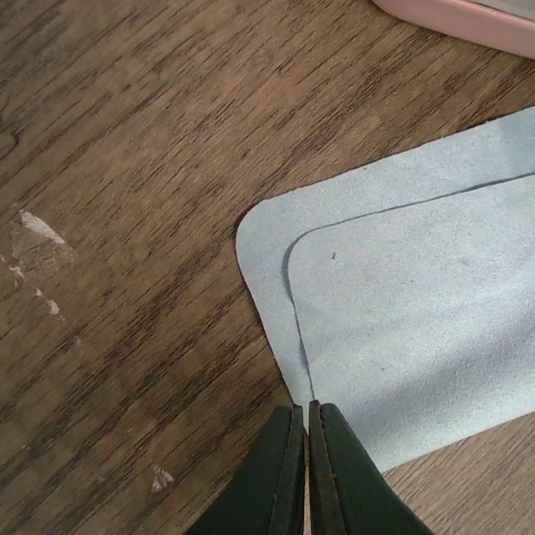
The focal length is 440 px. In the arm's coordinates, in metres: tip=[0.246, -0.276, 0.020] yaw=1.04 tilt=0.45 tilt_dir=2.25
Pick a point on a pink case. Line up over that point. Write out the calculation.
Pink case: pixel (469, 21)
Where the gripper would land: (298, 411)
Error right in the picture ≈ 0.039 m
Error up in the picture ≈ 0.091 m
Picture right, in the arm's axes = (cos(yaw), sin(yaw)) = (cos(1.04), sin(1.04)) = (0.506, 0.862)
Picture up, in the arm's axes = (-sin(yaw), cos(yaw)) = (-0.862, 0.506)
Move = error right * picture right + error up * picture up = 0.039 * (0.506, 0.862) + 0.091 * (-0.862, 0.506) = (-0.059, 0.080) m
Target = tip + move = (0.246, -0.276) + (-0.059, 0.080) = (0.187, -0.196) m
Length of the move = sqrt((-0.059)^2 + 0.080^2) = 0.099 m
Lined up before moving (within 0.02 m)? 0.099 >= 0.02, so no
